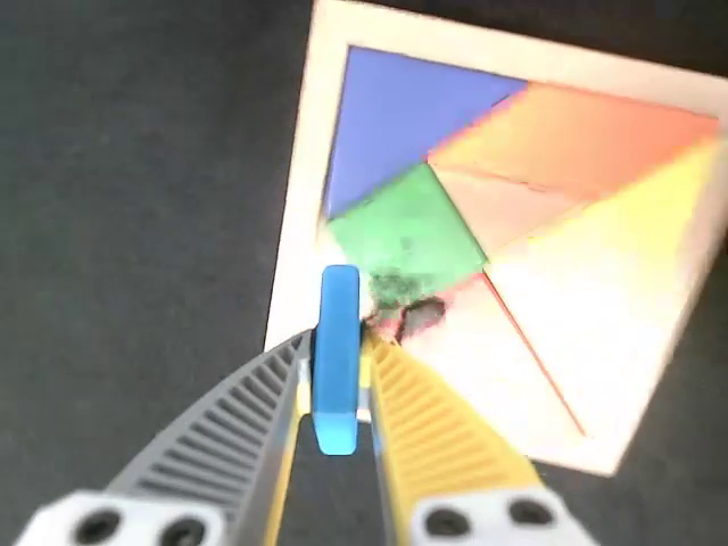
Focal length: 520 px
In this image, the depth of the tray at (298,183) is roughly 14.9 centimetres.
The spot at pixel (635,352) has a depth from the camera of 15.6 centimetres.
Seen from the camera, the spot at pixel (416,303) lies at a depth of 15.8 centimetres.
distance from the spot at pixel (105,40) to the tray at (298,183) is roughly 6.5 centimetres
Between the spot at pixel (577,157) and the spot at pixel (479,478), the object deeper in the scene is the spot at pixel (577,157).
